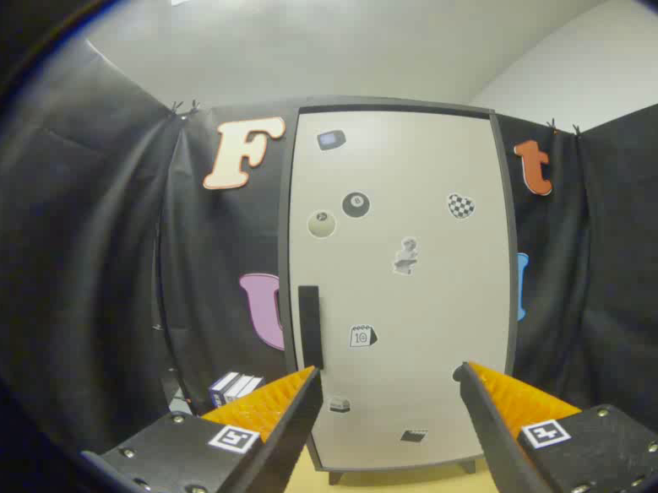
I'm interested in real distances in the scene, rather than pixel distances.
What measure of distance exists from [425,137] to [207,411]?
1.33 meters

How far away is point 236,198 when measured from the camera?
93.9cm

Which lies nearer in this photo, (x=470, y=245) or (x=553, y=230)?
(x=470, y=245)

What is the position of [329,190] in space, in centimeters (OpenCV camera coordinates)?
(-0.1, -10.2, 43.6)

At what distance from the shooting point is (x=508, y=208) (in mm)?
395

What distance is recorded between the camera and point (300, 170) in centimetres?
44.6

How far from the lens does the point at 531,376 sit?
79.1 cm

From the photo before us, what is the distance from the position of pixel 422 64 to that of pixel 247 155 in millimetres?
1769

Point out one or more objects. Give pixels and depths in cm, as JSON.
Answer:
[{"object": "cabinet door", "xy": [401, 300], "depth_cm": 40.6}, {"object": "dark upright handle", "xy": [309, 326], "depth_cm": 39.2}]

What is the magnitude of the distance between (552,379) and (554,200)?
92.2 cm

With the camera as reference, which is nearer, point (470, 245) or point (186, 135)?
point (470, 245)

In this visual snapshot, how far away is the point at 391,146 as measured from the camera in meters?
0.43

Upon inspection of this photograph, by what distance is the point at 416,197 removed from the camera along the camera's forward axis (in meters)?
0.42

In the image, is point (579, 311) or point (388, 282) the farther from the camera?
point (579, 311)

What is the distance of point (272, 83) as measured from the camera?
1924mm

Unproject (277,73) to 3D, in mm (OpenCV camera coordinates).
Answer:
(-526, -1592, 1813)

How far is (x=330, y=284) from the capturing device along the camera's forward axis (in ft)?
1.39

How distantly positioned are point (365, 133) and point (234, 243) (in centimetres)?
66.1
